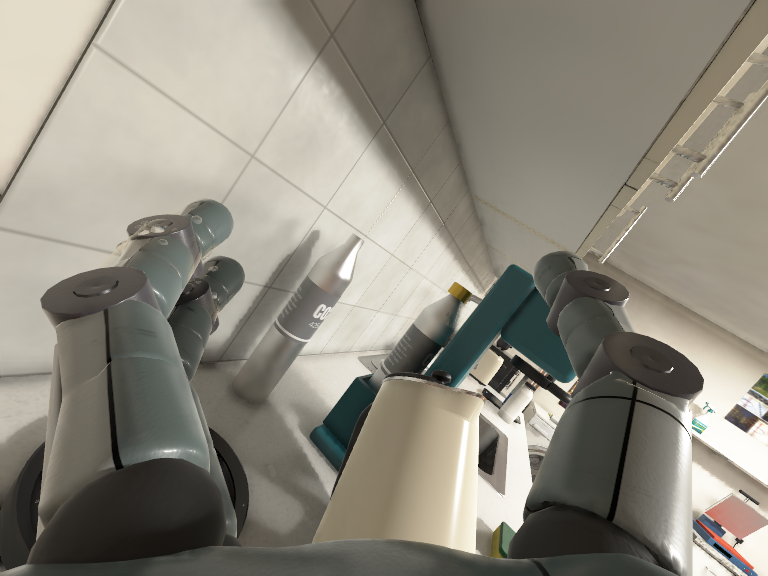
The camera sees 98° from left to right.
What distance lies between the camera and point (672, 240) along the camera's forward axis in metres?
2.24

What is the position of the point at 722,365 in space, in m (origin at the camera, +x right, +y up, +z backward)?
(2.942, -0.674, -2.875)

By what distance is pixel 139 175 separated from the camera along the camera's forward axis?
11.47 inches

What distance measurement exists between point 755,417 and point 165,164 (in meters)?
4.27

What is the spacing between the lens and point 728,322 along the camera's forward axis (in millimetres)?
2754

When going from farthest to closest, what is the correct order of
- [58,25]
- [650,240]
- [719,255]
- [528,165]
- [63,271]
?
1. [650,240]
2. [719,255]
3. [528,165]
4. [63,271]
5. [58,25]

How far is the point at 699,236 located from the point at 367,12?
2553 millimetres

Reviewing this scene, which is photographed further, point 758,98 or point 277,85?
point 758,98

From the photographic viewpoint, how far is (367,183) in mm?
541

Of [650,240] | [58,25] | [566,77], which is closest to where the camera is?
[58,25]

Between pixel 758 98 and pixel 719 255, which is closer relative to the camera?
pixel 758 98

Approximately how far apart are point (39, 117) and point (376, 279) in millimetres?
613

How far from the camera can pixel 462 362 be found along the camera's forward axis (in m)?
0.46

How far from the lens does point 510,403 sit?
147.7 centimetres

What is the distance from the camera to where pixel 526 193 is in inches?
26.73

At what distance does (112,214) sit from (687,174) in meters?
0.68

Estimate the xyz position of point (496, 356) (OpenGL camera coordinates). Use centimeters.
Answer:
(63.5, -38.7, -186.7)

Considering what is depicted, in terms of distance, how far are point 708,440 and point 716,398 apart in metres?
0.36

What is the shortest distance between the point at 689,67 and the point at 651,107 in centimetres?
5.5

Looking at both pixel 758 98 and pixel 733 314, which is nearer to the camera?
pixel 758 98

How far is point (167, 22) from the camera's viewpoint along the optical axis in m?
0.24

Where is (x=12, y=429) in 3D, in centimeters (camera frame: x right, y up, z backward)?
(-31.7, -12.1, -28.2)

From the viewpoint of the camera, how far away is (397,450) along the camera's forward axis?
1.022 feet
